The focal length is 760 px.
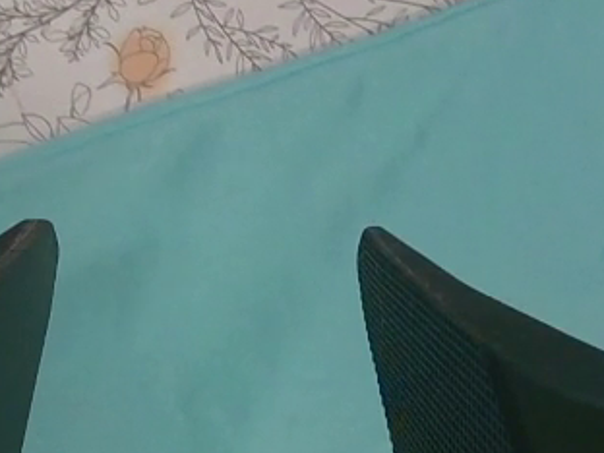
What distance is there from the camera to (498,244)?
11.87 inches

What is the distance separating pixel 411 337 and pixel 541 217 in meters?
0.211

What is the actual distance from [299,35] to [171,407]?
0.132 m

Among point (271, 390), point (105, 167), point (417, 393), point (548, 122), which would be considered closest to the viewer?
point (417, 393)

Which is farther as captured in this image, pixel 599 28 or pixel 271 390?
pixel 599 28

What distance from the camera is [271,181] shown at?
259 millimetres

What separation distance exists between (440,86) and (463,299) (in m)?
0.192

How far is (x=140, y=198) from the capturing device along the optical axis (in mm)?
239

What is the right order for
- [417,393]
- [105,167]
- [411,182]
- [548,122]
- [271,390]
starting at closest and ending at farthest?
[417,393], [105,167], [271,390], [411,182], [548,122]

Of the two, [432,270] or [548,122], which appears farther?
[548,122]

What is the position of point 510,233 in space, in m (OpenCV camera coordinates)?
(0.079, 0.002, 0.304)

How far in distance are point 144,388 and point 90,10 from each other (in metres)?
0.121

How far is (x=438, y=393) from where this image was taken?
0.335 feet

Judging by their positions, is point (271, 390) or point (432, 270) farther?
point (271, 390)

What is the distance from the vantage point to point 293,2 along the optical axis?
26.0cm

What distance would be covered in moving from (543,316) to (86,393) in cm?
17.8

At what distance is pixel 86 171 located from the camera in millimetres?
231

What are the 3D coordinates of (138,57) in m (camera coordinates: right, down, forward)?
(-0.053, -0.054, 0.237)

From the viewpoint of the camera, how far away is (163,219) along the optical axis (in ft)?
0.797

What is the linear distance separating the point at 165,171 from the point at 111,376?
6.7 cm

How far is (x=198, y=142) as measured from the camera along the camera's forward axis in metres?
0.247

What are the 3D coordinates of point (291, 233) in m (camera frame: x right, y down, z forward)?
(-0.004, 0.002, 0.263)

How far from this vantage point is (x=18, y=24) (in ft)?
0.720
